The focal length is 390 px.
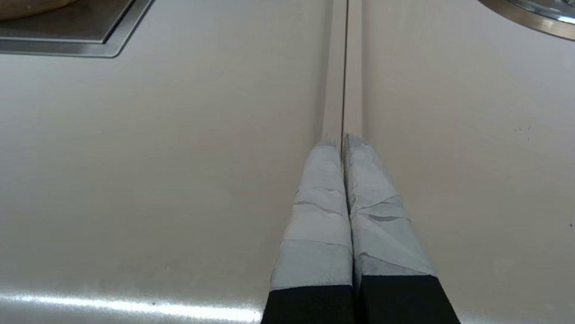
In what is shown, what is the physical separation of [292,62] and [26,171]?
0.746 ft

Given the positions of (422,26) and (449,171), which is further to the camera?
(422,26)

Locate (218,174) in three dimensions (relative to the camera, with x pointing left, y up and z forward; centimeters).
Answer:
(4.8, -0.9, 27.6)

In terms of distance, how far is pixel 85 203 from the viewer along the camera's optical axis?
0.26m

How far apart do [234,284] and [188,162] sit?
0.332 feet

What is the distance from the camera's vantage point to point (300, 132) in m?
0.30

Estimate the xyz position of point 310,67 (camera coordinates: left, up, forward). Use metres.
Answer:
(-0.022, 0.086, 0.355)

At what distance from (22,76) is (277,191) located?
25.4cm

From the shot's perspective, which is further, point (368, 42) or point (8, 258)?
point (368, 42)

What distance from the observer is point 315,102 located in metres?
0.33

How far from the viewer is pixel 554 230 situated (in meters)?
0.25

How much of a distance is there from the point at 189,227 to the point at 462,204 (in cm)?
18.4

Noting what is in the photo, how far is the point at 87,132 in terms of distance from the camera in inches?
11.98

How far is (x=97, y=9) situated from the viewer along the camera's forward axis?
41.2cm

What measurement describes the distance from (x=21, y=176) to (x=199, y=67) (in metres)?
0.16

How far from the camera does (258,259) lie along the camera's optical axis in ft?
0.77

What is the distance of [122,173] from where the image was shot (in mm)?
278

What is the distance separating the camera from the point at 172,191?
0.27 meters

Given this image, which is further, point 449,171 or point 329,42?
point 329,42

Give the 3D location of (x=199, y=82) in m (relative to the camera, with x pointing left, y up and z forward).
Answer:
(0.076, 0.069, 0.343)

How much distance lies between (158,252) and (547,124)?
0.31 meters
